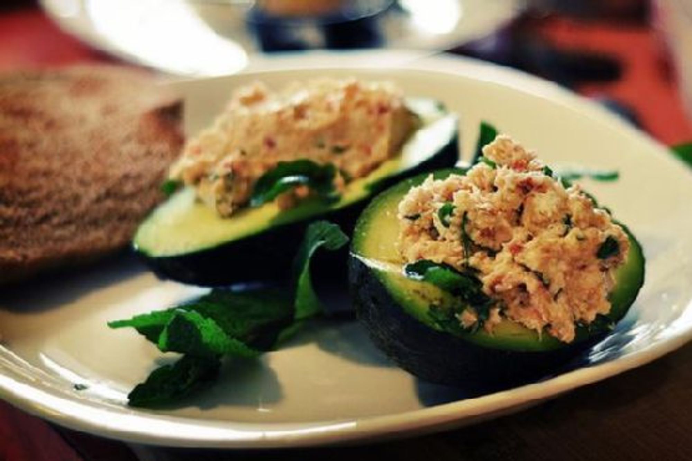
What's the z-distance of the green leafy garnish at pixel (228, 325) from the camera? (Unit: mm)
400 mm
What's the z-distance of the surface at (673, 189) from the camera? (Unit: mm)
440 mm
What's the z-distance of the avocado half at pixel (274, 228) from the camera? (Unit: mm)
415 mm
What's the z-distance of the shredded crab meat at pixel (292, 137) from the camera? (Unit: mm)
422 mm
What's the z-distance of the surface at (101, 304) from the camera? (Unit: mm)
436 mm
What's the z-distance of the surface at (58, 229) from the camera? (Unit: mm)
452 mm
